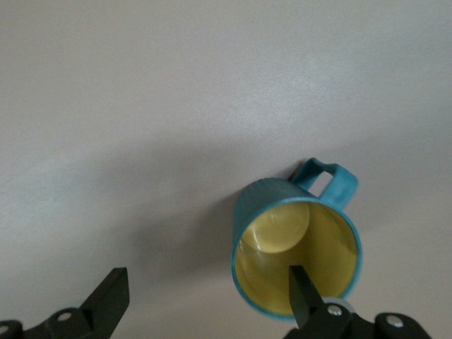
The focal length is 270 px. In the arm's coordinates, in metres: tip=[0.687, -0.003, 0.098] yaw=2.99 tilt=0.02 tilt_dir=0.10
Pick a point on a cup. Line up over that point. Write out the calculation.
Cup: at (296, 247)
Spot straight below the gripper: (217, 217)
Offset right in the image ≈ 0.076 m
Offset up in the image ≈ -0.027 m
Image right, in the arm's axes = (cos(yaw), sin(yaw)) = (cos(2.99), sin(2.99)) = (-0.989, 0.151)
Image up, in the arm's axes = (-sin(yaw), cos(yaw)) = (-0.151, -0.989)
Move = offset right × image right + offset up × image up = 0.076 × (-0.989, 0.151) + (-0.027) × (-0.151, -0.989) = (-0.071, 0.038) m
Goal = tip + move = (0.687, -0.003) + (-0.071, 0.038) = (0.616, 0.035) m
Distance to move = √((-0.071)² + 0.038²) = 0.081 m
Lined up already (within 0.02 m)? 0.081 ≥ 0.02, so no
